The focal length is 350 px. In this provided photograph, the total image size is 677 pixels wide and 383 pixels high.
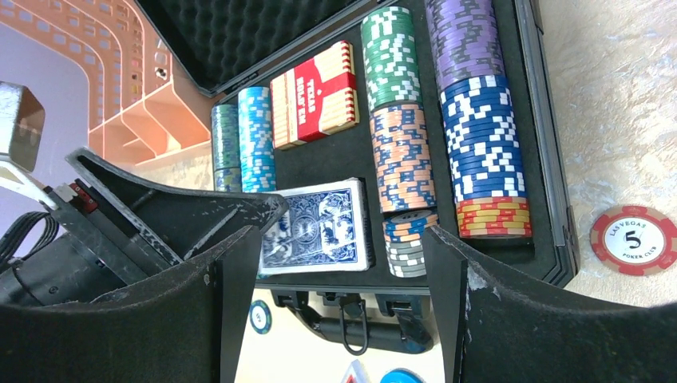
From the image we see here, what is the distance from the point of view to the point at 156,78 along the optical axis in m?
0.457

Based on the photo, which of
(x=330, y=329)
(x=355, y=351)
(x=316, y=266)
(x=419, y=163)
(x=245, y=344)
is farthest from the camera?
(x=245, y=344)

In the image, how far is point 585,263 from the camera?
21.3 centimetres

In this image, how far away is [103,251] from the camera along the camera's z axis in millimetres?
182

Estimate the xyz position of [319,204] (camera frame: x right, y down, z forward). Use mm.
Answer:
(-19, 6, 265)

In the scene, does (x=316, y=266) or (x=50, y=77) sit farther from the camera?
(x=50, y=77)

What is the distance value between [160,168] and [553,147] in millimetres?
602

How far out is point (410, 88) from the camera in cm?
22.4

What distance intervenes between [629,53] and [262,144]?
275mm

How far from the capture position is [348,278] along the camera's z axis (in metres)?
0.267

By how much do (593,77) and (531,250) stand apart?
0.118 m

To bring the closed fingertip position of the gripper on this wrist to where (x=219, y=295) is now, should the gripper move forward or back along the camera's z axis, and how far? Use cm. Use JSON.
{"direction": "back", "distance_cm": 4.9}

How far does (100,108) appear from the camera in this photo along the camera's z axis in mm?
603

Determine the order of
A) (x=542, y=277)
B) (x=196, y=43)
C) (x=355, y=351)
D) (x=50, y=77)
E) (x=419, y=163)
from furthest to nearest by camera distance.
(x=50, y=77) → (x=196, y=43) → (x=355, y=351) → (x=419, y=163) → (x=542, y=277)

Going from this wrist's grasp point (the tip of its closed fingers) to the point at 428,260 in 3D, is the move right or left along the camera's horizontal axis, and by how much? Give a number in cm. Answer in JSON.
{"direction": "right", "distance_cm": 3.6}

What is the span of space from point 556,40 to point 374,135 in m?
0.134

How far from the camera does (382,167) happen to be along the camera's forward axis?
0.228 m

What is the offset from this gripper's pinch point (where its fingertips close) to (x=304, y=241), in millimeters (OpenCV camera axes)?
(-29, 19, 117)

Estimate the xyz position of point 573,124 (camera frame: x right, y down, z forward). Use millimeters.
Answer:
(145, -47, 218)

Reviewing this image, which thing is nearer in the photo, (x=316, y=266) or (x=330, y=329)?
(x=316, y=266)

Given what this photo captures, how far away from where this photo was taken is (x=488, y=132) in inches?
7.37

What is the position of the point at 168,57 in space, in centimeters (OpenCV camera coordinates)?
(-23.9, -18.8, 46.3)

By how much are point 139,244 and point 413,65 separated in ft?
0.650

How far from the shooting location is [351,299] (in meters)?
0.282

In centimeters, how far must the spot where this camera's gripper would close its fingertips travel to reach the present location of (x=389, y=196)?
8.1

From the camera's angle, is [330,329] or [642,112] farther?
[330,329]

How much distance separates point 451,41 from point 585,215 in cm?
13.5
